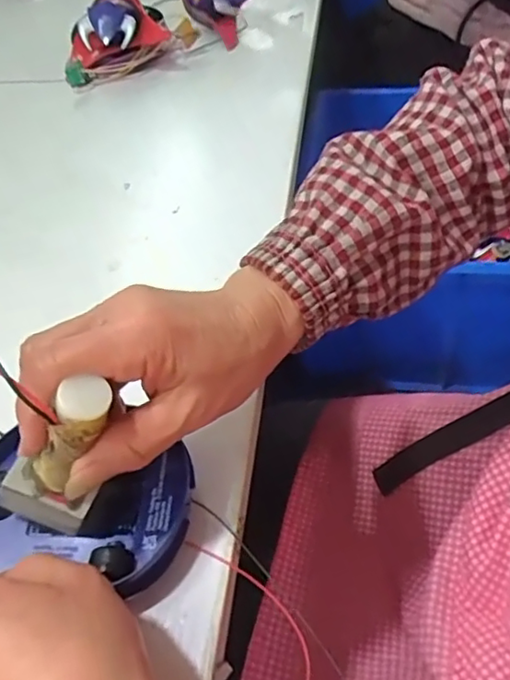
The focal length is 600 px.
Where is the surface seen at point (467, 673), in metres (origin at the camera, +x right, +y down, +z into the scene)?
(0.141, 0.222, 0.398)

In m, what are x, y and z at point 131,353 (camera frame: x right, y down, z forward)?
(-0.049, 0.005, 0.240)

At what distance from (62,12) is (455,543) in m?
0.881

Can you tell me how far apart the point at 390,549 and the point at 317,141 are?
0.568 metres

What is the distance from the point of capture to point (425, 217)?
29.7cm

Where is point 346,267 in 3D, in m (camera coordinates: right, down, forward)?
(0.045, -0.036, 0.292)

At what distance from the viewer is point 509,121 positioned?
307 millimetres

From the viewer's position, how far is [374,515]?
1.754 ft

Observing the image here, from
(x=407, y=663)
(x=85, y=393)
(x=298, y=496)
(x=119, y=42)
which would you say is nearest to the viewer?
(x=85, y=393)

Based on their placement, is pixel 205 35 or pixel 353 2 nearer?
pixel 205 35

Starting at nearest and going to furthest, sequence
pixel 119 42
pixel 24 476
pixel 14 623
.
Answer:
pixel 14 623, pixel 24 476, pixel 119 42

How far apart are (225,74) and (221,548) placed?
0.551m

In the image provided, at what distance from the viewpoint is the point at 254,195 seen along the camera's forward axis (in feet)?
2.364

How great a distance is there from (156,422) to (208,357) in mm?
36

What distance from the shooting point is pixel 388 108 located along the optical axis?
0.894 metres

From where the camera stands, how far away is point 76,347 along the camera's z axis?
23.9 centimetres

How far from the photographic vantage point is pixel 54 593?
22.1 cm

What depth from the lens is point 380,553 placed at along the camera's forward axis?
0.520 m

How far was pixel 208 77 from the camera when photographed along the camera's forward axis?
2.184ft

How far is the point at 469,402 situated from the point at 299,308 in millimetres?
305

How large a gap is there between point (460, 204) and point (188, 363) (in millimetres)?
173

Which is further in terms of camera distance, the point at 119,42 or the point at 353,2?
the point at 353,2
